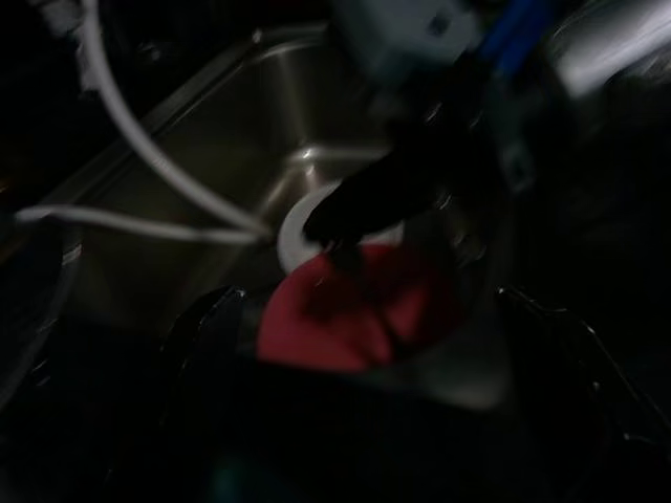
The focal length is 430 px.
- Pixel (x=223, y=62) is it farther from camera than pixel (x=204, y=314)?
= yep
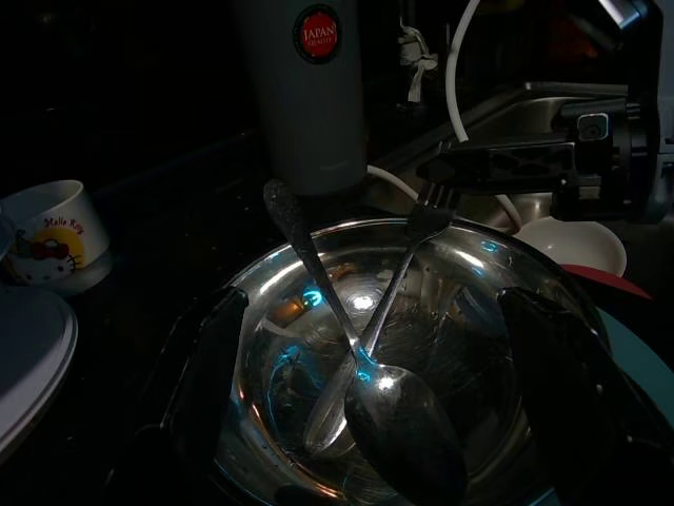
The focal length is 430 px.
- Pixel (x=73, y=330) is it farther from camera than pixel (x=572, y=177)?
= yep
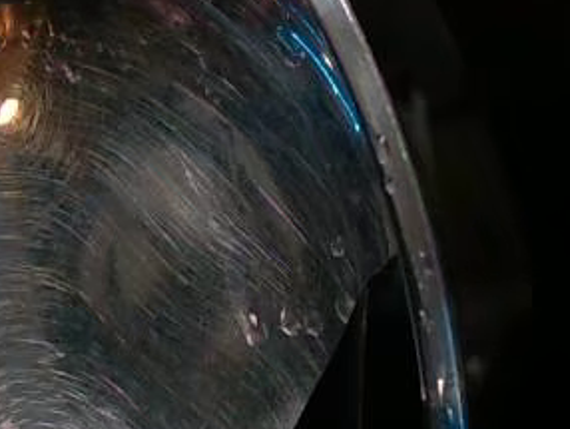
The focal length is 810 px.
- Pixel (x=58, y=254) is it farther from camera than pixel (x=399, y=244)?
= yep
